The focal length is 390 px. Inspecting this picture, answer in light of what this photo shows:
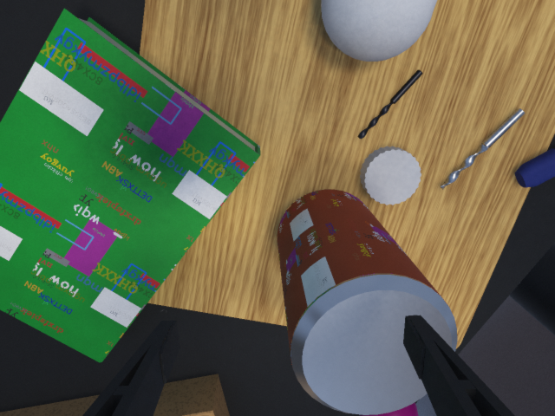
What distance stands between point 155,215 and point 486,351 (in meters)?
1.533

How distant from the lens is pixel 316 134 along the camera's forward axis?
242 millimetres

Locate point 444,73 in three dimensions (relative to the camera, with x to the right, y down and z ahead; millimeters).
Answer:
(101, -81, 234)

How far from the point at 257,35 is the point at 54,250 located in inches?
6.78

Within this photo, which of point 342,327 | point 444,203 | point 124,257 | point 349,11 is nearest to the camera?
point 342,327

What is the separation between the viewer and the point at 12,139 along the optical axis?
0.673ft

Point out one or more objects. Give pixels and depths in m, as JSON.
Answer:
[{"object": "cap", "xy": [390, 175], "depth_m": 0.241}, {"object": "plug", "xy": [537, 170], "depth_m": 0.244}, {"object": "can", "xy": [352, 305], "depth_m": 0.141}, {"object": "book", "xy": [104, 185], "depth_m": 0.215}]

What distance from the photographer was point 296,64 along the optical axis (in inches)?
8.98

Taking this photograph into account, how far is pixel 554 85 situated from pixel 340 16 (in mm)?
153

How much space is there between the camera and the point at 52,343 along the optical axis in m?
0.284

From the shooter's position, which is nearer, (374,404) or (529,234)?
(374,404)

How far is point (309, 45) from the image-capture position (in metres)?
0.225

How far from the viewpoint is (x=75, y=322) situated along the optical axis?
242mm

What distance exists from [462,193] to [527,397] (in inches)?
65.22

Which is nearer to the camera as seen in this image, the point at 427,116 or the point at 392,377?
the point at 392,377

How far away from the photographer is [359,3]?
0.568 ft

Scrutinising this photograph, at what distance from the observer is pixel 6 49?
0.724 ft

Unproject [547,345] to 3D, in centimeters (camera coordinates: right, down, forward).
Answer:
(98.3, 50.0, 141.0)
